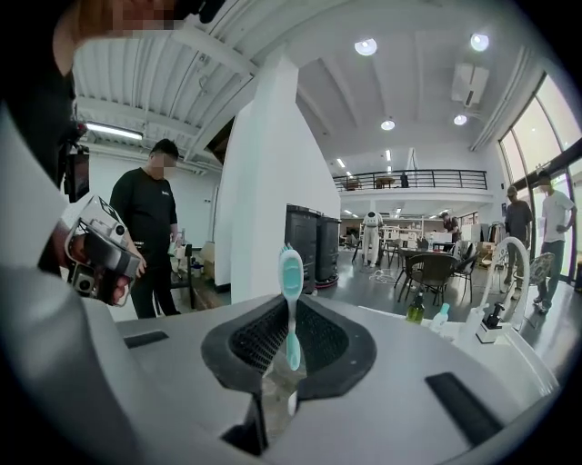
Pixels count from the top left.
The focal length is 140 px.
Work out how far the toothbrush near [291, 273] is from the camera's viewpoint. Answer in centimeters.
roughly 10.0 centimeters

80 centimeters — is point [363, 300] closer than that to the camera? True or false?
false

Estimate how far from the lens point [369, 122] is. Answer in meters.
roughly 3.575 meters

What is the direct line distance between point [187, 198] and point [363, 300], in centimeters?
roughly 469.9 centimeters

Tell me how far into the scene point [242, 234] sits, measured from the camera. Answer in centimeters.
roughly 71.1 centimeters

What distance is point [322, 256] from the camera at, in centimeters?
roughly 179.6 centimeters

